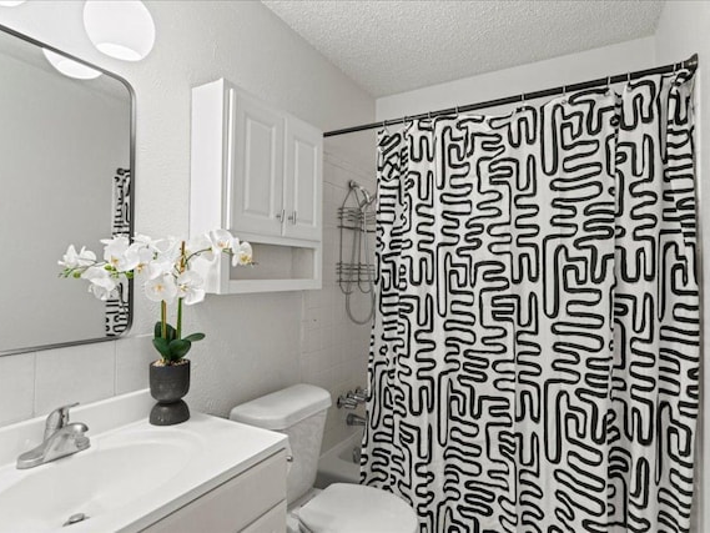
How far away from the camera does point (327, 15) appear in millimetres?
2055

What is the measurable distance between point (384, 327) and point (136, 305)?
3.40 ft

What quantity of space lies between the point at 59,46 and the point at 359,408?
7.29 feet

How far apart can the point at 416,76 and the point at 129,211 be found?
6.45ft

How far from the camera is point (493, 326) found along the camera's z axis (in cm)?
175

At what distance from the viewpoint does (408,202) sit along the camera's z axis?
1.94 m

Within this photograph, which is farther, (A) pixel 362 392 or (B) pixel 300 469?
(A) pixel 362 392

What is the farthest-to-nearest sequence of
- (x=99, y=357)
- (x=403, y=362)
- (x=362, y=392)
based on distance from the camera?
(x=362, y=392)
(x=403, y=362)
(x=99, y=357)

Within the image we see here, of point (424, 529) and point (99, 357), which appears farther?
point (424, 529)

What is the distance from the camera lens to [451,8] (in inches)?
78.0

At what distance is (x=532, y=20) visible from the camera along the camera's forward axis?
208 cm

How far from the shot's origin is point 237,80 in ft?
6.05

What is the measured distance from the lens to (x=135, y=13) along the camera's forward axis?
1.43m

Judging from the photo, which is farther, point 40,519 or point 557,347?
point 557,347

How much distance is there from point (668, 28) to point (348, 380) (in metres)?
2.30

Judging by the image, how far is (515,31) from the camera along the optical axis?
218cm

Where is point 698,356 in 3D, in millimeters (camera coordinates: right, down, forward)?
(1098, 288, 1381)

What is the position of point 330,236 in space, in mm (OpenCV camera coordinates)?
(-138, -166, 2422)

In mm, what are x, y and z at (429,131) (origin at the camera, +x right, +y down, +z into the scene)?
(327, -589, 1900)

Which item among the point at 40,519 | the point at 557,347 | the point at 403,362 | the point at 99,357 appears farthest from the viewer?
the point at 403,362

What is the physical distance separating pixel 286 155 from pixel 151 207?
573 mm

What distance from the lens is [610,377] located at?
153cm

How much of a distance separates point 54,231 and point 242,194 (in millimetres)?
583
